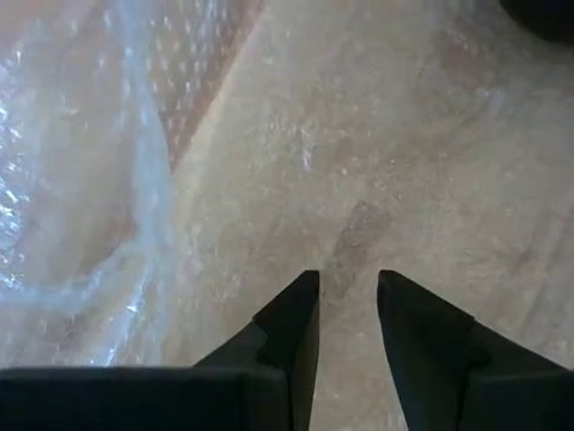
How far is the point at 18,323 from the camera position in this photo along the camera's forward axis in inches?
8.05

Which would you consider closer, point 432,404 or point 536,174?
point 432,404

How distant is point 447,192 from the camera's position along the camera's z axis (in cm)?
19.0

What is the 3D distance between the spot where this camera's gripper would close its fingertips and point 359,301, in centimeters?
8.3

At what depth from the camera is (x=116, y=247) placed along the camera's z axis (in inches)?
8.04

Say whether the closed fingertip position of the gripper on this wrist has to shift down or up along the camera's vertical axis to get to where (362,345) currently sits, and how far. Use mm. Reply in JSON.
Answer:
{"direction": "down", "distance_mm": 42}

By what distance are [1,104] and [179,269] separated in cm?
13.8

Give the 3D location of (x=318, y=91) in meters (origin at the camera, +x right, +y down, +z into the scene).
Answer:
(0.017, -0.066, 0.205)

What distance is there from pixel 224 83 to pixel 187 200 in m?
0.066

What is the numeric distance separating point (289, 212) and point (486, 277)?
102 mm

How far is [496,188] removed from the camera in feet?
0.615

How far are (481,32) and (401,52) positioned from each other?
4.4cm

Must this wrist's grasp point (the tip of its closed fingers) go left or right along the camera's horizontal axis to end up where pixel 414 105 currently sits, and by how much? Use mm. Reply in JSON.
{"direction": "right", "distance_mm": 49}

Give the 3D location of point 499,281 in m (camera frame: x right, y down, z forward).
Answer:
(0.104, 0.032, 0.181)

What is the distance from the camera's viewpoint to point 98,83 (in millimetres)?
219

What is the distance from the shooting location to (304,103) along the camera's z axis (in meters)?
0.205

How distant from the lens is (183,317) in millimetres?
195

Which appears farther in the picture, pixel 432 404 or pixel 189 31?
pixel 189 31

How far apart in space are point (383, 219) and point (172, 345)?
12.1cm

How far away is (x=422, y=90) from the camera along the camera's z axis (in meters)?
0.199

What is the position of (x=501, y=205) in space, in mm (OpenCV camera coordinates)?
(108, -5, 186)

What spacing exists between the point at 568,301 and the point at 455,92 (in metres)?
0.118

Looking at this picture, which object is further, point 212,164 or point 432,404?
point 212,164

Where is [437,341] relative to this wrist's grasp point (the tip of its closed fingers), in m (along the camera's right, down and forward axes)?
(0.009, 0.002, -0.042)

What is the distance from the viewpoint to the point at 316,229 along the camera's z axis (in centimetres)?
19.5
